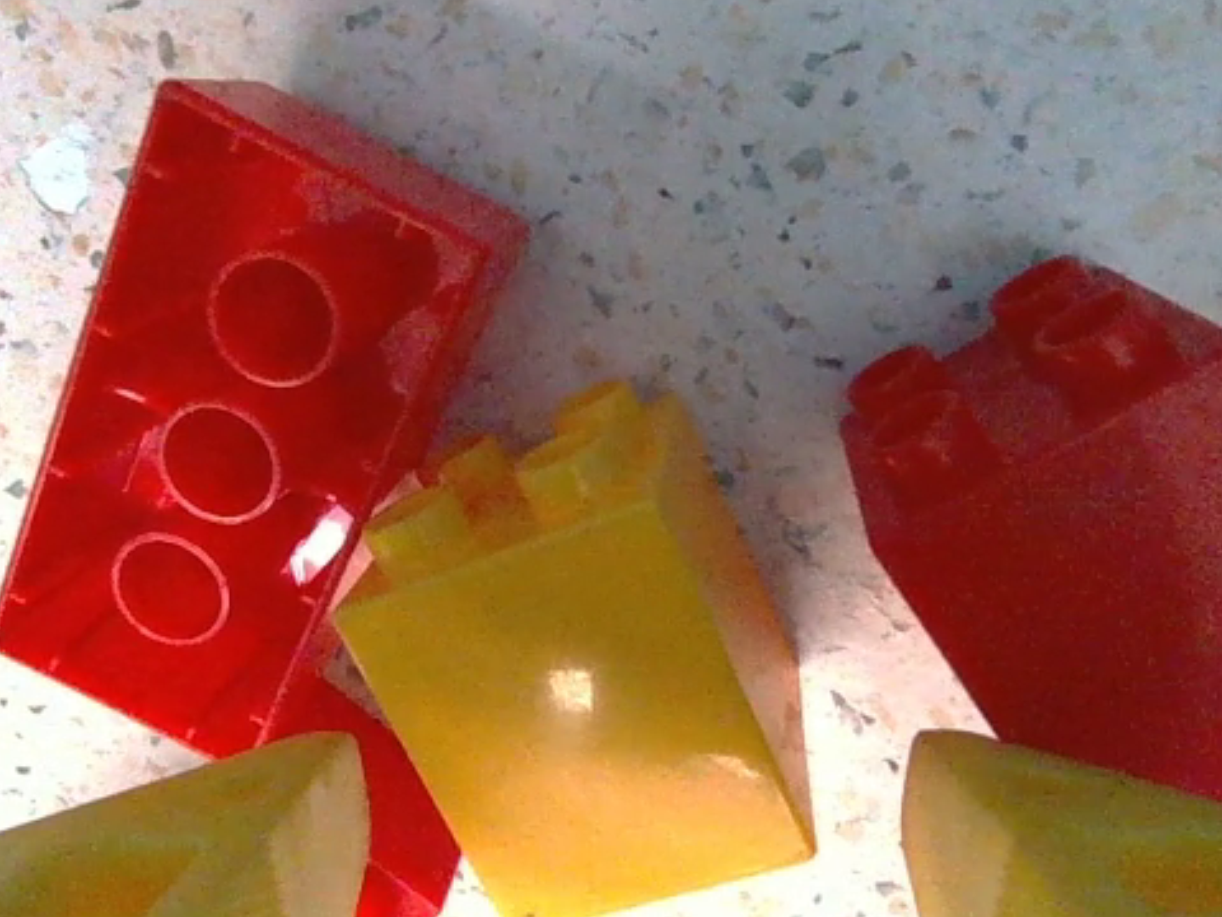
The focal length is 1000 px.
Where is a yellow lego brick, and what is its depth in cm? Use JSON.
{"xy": [561, 625], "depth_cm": 8.6}
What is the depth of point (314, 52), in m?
0.104
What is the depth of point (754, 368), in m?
0.109
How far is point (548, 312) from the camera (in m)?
0.110
